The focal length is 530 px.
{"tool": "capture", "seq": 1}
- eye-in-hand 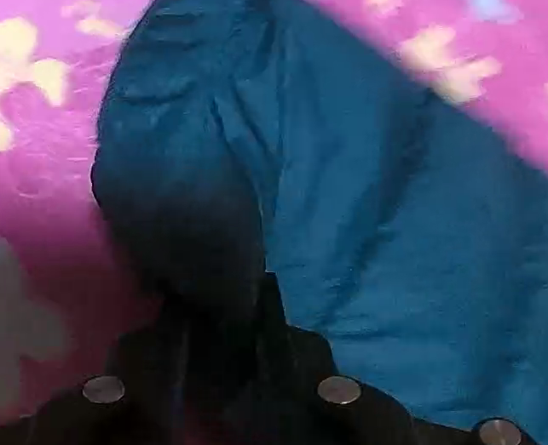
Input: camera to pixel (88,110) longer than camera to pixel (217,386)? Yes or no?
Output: Yes.
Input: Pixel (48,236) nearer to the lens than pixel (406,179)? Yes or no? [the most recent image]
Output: Yes.
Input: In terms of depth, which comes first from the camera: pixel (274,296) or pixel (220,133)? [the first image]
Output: Pixel (274,296).
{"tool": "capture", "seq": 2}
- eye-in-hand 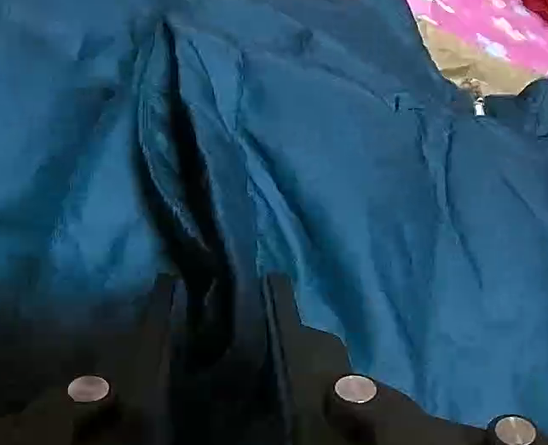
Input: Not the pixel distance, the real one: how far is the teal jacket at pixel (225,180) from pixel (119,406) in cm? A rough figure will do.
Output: 9 cm.
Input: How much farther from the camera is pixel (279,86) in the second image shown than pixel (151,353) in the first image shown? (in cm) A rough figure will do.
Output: 9 cm.
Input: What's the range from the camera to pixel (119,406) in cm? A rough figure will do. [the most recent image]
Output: 8 cm.
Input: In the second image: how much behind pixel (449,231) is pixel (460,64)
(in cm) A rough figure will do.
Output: 16 cm.
